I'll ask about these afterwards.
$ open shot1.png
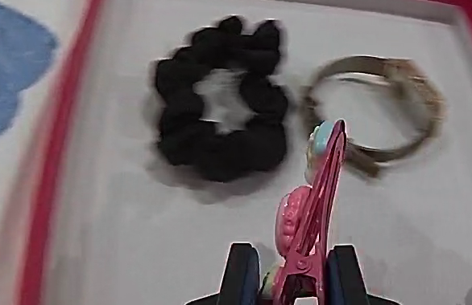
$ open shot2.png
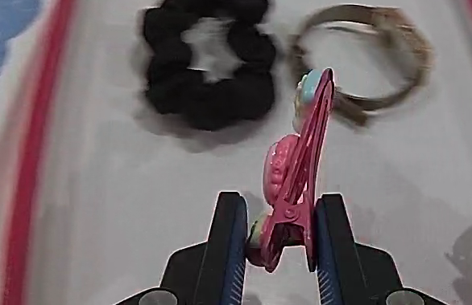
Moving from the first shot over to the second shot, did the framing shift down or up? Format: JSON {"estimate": "down"}
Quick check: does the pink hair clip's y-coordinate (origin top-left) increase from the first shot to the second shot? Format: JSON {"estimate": "no"}
